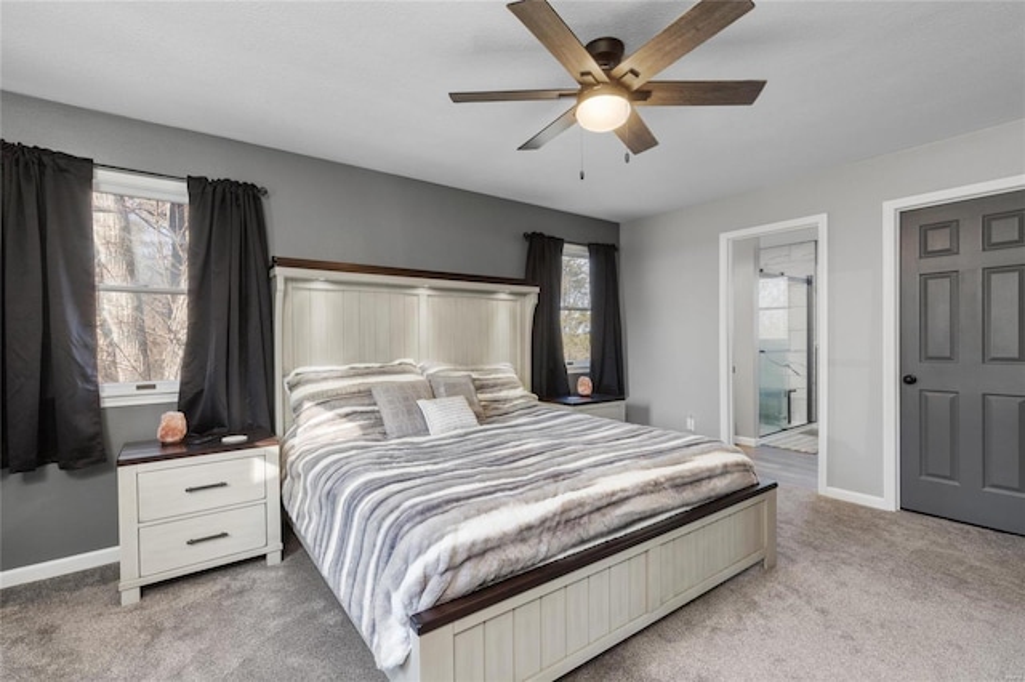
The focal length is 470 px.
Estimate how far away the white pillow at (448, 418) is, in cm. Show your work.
Edge pixels: (424, 419), (472, 408)
Physical size ≈ 30.5 cm
Size in pixels = √((472 − 424)² + (419 − 408)²) = 49 px
Distance from the camera = focal length × physical size ÷ size in pixels = 470 × 30.5 ÷ 49 = 292.6 cm
